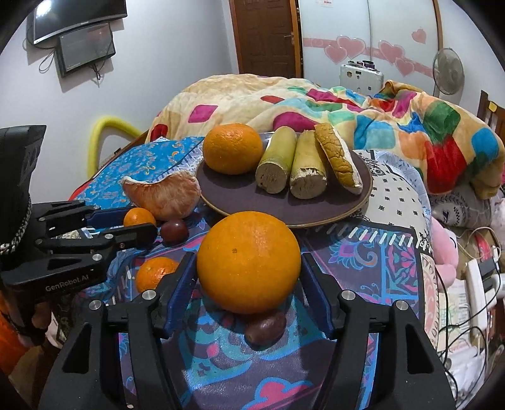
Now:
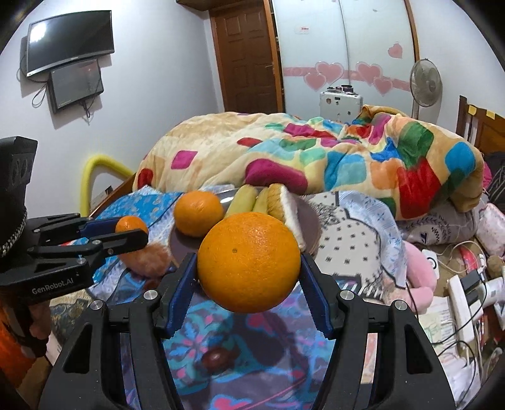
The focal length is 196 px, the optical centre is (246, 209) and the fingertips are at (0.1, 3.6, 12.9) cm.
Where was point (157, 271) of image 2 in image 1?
[180, 211]
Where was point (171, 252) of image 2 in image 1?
[200, 186]
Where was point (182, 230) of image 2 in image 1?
[213, 165]
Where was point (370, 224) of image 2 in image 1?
[409, 184]
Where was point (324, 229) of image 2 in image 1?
[372, 178]
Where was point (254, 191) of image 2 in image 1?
[293, 133]
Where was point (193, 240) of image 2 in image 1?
[225, 177]
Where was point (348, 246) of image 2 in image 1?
[396, 197]
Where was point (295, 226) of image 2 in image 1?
[351, 163]
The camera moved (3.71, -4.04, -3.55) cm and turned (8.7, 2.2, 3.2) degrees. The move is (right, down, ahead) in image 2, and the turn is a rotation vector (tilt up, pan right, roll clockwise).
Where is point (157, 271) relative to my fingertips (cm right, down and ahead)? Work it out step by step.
Match in image 1: (180, 211)
Lens distortion: too large to triangulate
Depth by eye ≈ 20.0 cm
Right of the camera ≈ -10.2 cm
Down from the camera ≈ 7.1 cm
Offset = (right, down, depth) − fingertips = (-10.2, 7.1, 20.0) − (0.1, 3.6, 12.9) = (-10.3, 3.5, 7.1) cm
Would closing now pinch that exact spot? no
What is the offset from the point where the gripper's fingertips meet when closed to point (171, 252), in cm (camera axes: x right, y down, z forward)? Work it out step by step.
Match in image 1: (200, 186)
Lens distortion: too large to triangulate
Depth by eye ≈ 21.8 cm
Right of the camera ≈ -9.0 cm
Down from the camera ≈ 5.2 cm
Offset = (right, down, depth) − fingertips = (-9.0, 5.2, 21.8) − (0.1, 3.6, 12.9) = (-9.1, 1.6, 8.9) cm
Would closing now pinch that exact spot? no
